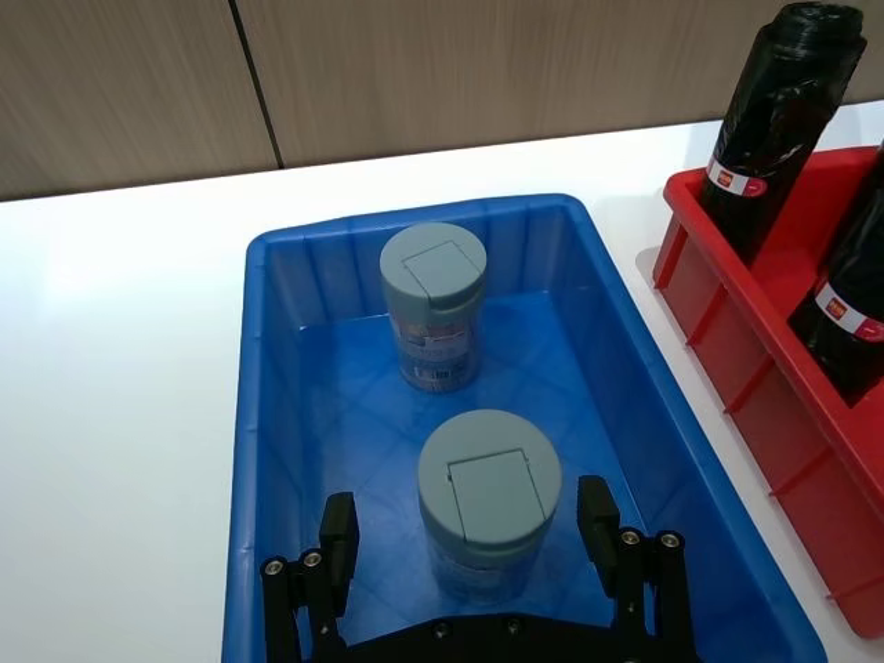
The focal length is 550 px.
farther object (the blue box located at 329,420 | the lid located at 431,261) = The blue box
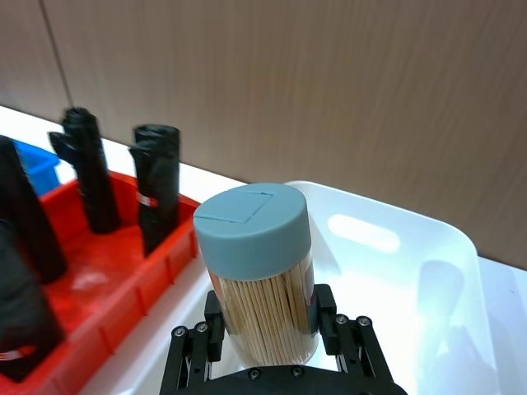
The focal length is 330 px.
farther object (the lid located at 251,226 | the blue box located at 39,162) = The blue box
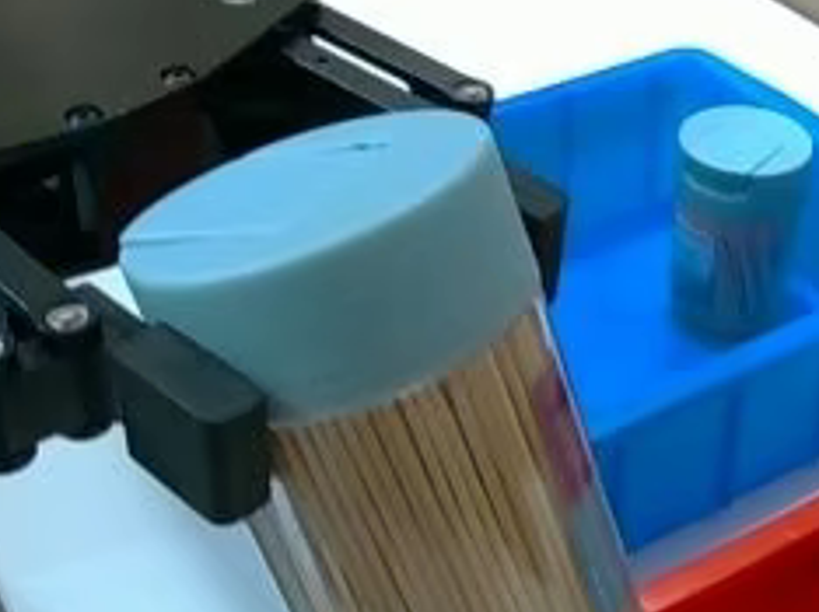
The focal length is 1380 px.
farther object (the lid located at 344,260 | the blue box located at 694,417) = The blue box
